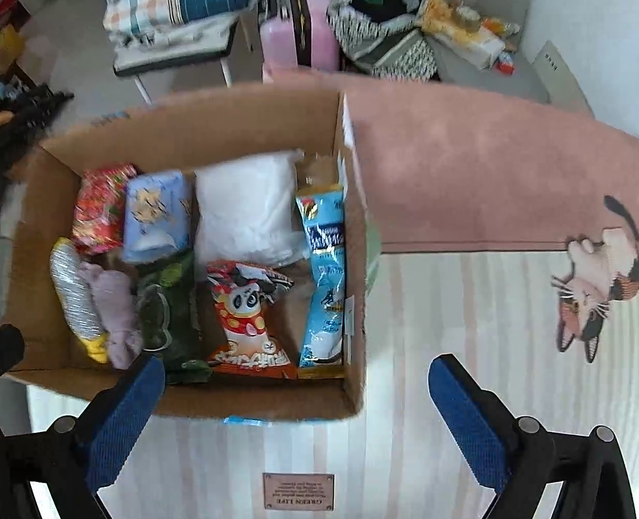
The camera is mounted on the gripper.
<question>Tell me which of the surface at [433, 307] and the surface at [362, 275] is more distant from the lens.</question>
<answer>surface at [433, 307]</answer>
<question>How far away does the striped mat seen at [453, 328] sit from the point where this was shot? Report lengths in mm. Digits only.</question>
<answer>304</answer>
<question>Who's closer to the camera, the small brown label seen at [298, 490] or the surface at [396, 179]?</question>
<answer>small brown label seen at [298, 490]</answer>
<question>distance from the small brown label seen at [298, 490] to the striped mat seen at [453, 328]? Report lengths in mm. Digits only.</question>
<answer>233</answer>
<question>What is the direct line distance between the surface at [396, 179] and the surface at [81, 281]? Report lengths in mm. Digits only.</question>
<answer>356</answer>
<question>Camera distance of the surface at [453, 110]? Report lengths in mm. Digits only.</question>
<answer>366</answer>
<question>What's the camera's distance to the surface at [447, 303]? Report lengths in mm. Digits only.</question>
<answer>310</answer>
